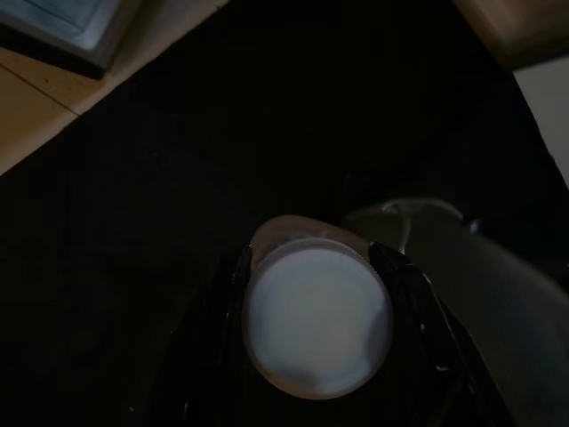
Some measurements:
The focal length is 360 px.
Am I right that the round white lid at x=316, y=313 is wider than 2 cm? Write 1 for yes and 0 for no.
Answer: 1
